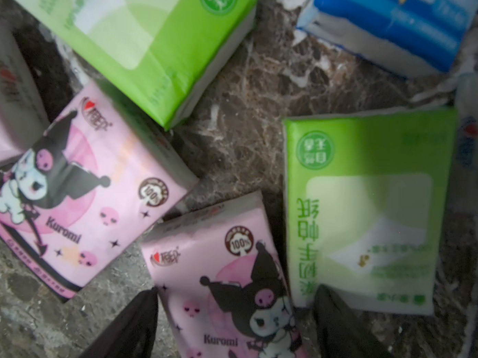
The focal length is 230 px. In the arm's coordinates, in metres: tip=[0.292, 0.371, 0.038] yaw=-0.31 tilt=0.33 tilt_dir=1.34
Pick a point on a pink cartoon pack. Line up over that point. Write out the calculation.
Pink cartoon pack: at (209, 312)
Spot straight below the gripper: (234, 298)
Offset right in the image ≈ -0.010 m
Offset up in the image ≈ -0.003 m
Image right, in the arm's axes = (cos(yaw), sin(yaw)) = (cos(-0.31), sin(-0.31)) = (0.952, -0.305)
Image up, in the arm's axes = (-sin(yaw), cos(yaw)) = (0.305, 0.952)
Move = offset right × image right + offset up × image up = -0.010 × (0.952, -0.305) + (-0.003) × (0.305, 0.952) = (-0.010, 0.000) m
New position = tip + move = (0.292, 0.371) + (-0.010, 0.000) = (0.282, 0.371) m
Length of the move = √((-0.010)² + 0.000²) = 0.010 m
Lined up already (within 0.02 m)? 0.010 < 0.02, so yes
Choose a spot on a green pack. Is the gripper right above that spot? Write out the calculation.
Green pack: at (359, 212)
Spot straight below the gripper: (234, 298)
Offset right in the image ≈ 0.044 m
Offset up in the image ≈ 0.037 m
Image right, in the arm's axes = (cos(yaw), sin(yaw)) = (cos(-0.31), sin(-0.31)) = (0.952, -0.305)
Image up, in the arm's axes = (-sin(yaw), cos(yaw)) = (0.305, 0.952)
Move = offset right × image right + offset up × image up = 0.044 × (0.952, -0.305) + 0.037 × (0.305, 0.952) = (0.053, 0.022) m
New position = tip + move = (0.292, 0.371) + (0.053, 0.022) = (0.345, 0.393) m
Length of the move = √(0.053² + 0.022²) = 0.057 m
Lined up (within 0.02 m)? 0.057 ≥ 0.02, so no
